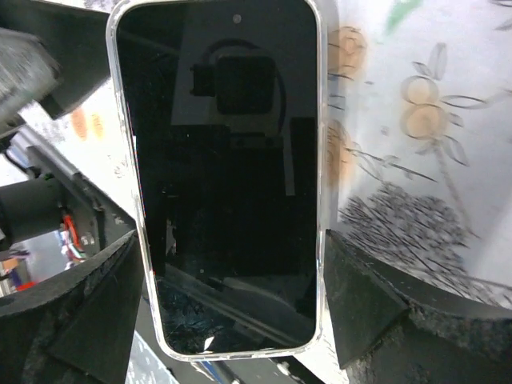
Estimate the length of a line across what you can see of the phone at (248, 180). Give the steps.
Real size ≈ 7.0 cm
Edge pixels: (138, 180), (321, 180)
Size in the image = 321 - 138 = 183 px
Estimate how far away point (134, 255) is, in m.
0.125
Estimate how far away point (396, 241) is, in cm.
13.0
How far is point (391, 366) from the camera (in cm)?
7.9
